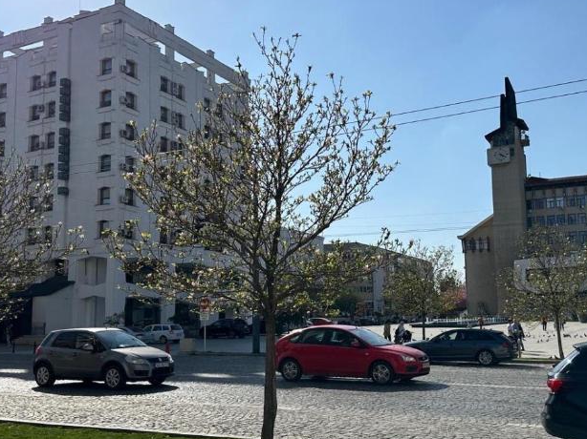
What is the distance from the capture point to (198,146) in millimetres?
8521

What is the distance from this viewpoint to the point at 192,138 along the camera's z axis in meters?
8.72

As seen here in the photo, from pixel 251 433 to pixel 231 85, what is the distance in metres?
5.36

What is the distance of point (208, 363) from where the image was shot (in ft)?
94.9

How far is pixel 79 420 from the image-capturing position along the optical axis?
1266cm

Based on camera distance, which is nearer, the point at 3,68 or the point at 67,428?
the point at 67,428

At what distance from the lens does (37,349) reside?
791 inches

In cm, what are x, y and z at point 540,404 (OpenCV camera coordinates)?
(495, 370, 1377)

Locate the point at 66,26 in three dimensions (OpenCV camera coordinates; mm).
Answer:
(-17783, -15161, 55521)

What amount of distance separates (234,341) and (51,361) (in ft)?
95.5

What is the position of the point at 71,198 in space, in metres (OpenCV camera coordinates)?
(-16.67, -1.53, 52.83)

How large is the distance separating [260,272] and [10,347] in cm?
4209

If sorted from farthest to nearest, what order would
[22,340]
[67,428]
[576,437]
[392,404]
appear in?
[22,340], [392,404], [67,428], [576,437]

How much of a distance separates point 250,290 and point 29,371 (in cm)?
2110

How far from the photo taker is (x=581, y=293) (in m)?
30.0

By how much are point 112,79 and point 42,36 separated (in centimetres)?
925

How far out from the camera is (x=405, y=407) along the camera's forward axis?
13510 mm

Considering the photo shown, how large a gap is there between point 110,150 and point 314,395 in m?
39.4

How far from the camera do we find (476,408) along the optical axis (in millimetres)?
13192

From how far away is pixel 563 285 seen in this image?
27.6 meters

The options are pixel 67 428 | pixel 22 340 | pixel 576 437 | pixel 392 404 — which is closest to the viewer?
pixel 576 437

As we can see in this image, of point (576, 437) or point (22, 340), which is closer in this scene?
point (576, 437)

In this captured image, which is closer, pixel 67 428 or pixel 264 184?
pixel 264 184
